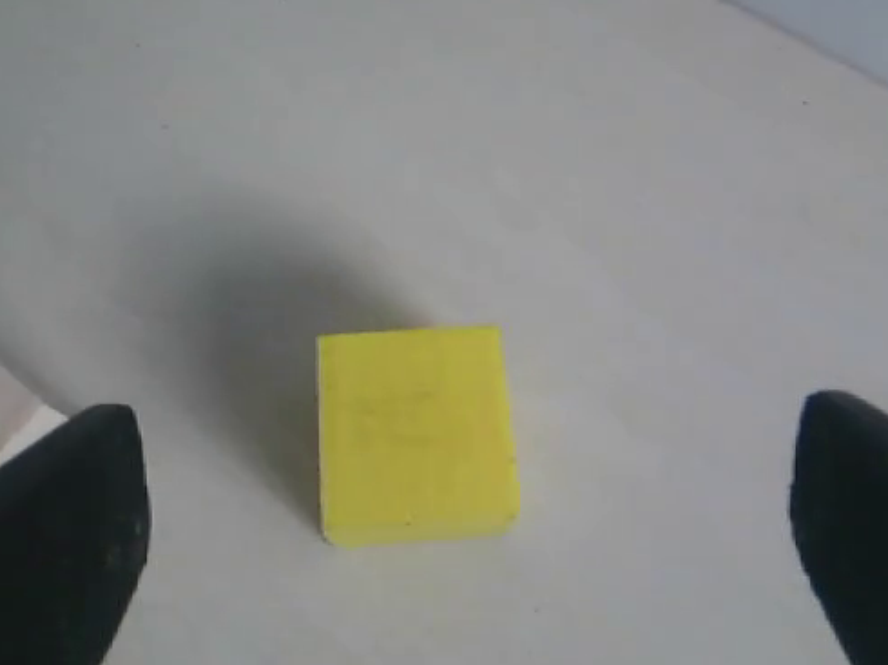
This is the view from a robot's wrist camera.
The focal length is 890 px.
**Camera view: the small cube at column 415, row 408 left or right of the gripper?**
left

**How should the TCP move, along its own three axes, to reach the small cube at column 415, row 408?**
0.5 inches left, then 3.2 inches down, then 5.6 inches forward

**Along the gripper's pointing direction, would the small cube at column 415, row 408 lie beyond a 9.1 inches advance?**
nope

